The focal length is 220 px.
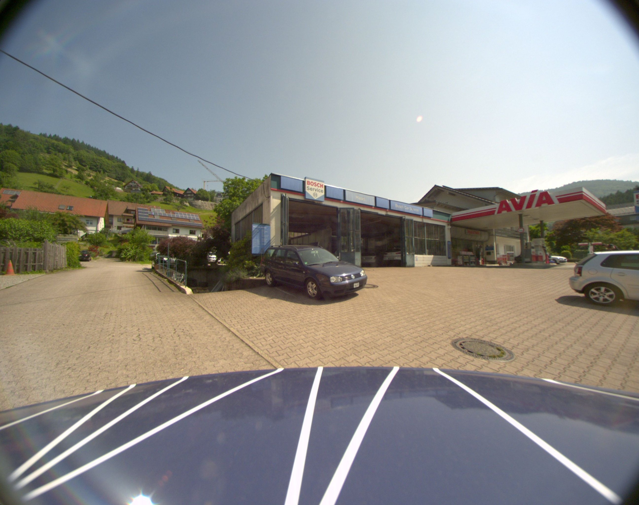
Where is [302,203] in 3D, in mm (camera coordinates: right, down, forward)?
(-983, -2855, 12354)

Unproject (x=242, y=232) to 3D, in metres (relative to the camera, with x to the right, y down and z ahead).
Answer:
(-5.91, -1.68, 16.95)

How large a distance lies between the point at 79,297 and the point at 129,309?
10.6 feet

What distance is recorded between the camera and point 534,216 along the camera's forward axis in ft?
59.5

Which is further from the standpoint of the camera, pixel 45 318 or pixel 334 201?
pixel 334 201

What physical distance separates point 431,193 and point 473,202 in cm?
488

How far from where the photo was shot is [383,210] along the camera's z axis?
1570 cm

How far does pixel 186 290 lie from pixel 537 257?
24637 mm

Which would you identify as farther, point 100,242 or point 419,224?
point 100,242

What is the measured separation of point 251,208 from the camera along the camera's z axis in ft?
46.9

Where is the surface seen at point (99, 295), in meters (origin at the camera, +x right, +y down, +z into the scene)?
(-7.60, 1.37, 7.70)

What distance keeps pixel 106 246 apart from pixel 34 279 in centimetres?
5036

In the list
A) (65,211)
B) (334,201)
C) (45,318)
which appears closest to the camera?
(45,318)

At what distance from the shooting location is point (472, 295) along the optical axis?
24.3 ft

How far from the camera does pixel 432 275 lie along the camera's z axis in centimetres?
1193

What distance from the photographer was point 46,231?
752 inches

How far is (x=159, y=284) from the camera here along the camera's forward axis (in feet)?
33.2

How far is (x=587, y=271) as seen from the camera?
6021 mm

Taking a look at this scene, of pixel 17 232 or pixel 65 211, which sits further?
pixel 65 211

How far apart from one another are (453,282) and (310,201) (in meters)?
8.06

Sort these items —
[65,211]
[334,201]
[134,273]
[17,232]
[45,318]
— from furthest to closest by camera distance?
[65,211] > [17,232] > [134,273] > [334,201] > [45,318]

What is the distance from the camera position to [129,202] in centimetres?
7964

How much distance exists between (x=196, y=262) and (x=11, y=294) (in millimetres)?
10265
